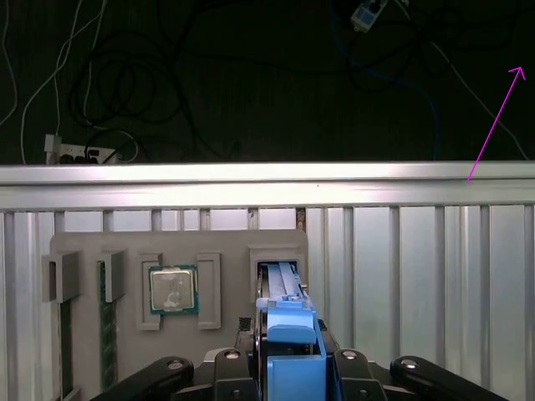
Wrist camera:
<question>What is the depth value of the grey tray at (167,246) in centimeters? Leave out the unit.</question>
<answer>26.4</answer>
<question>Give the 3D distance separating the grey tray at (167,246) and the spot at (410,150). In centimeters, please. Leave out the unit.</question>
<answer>104.1</answer>
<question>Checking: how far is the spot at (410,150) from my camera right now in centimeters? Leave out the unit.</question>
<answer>111.2</answer>
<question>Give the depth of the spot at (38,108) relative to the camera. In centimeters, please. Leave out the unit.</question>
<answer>109.2</answer>
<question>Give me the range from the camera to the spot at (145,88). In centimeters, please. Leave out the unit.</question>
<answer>108.8</answer>
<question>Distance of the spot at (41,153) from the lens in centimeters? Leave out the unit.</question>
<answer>109.1</answer>
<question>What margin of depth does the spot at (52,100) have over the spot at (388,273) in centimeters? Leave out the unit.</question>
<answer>81.1</answer>
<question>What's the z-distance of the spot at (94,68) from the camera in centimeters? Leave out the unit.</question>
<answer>108.8</answer>
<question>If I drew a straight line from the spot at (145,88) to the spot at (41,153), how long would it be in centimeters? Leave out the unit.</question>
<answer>41.2</answer>
